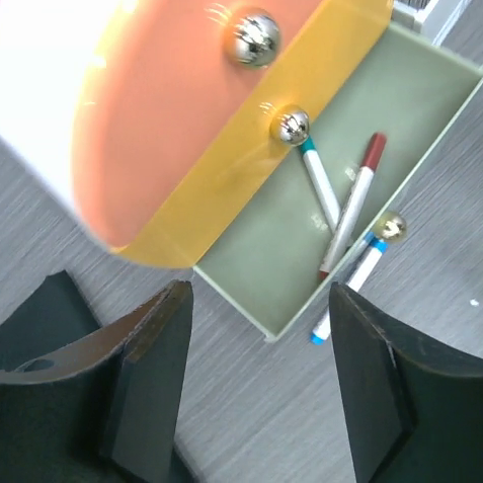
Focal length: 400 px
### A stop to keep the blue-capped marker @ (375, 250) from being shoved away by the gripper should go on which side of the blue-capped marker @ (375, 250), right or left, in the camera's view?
Right

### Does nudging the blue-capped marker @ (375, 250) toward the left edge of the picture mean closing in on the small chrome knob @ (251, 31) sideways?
Yes

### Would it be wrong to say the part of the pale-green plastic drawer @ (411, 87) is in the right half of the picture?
No

